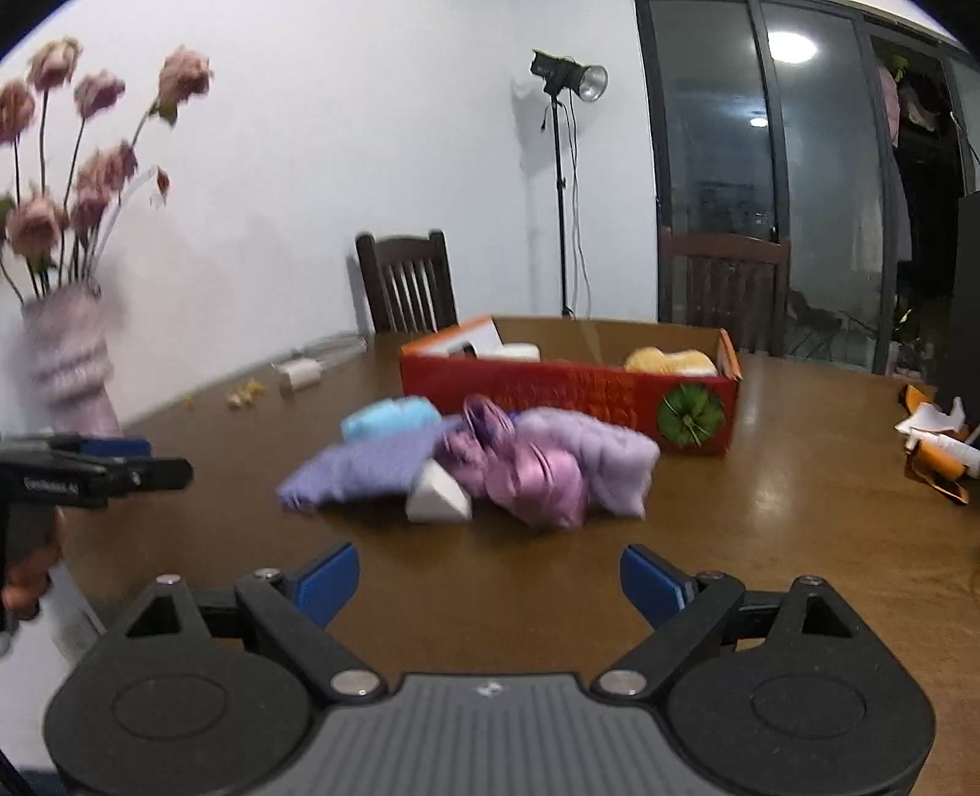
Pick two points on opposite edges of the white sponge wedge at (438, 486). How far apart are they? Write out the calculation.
True size ≈ 4.0 cm
Endpoints: (438, 463), (438, 522)
Size in the image = 522 - 463 = 59 px
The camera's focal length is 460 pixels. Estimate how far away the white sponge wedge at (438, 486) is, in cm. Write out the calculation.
Depth = focal length * true size / size in the image = 460 * 4.0 / 59 = 31.2 cm
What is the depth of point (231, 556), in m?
0.272
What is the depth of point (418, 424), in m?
0.367
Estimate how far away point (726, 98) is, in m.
1.418
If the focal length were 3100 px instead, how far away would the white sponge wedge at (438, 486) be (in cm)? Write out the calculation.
Depth = focal length * true size / size in the image = 3100 * 4.0 / 59 = 210.2 cm
